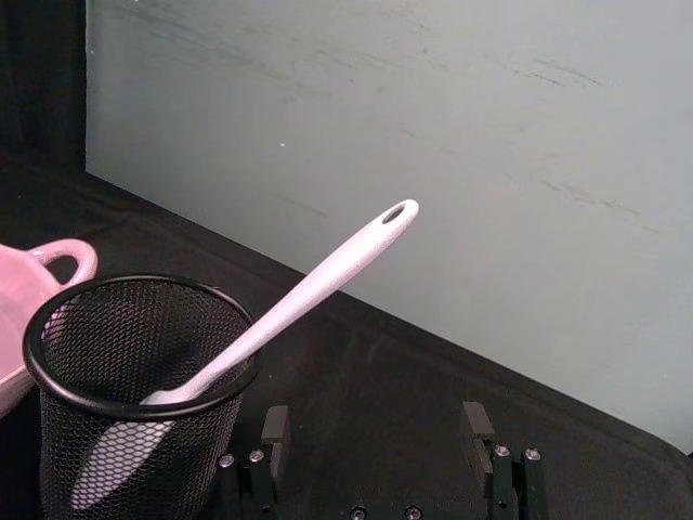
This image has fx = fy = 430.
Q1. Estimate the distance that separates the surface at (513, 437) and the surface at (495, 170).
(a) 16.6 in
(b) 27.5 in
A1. (a) 16.6 in

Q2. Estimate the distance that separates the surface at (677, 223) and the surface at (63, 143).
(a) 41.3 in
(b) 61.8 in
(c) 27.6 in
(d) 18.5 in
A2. (a) 41.3 in

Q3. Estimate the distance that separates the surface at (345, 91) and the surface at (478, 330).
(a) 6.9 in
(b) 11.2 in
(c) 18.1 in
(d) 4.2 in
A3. (c) 18.1 in

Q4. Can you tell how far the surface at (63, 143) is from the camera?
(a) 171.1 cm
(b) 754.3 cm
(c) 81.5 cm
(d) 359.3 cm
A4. (c) 81.5 cm

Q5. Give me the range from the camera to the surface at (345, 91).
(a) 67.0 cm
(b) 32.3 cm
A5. (a) 67.0 cm

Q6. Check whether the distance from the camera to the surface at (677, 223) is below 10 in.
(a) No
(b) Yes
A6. (a) No

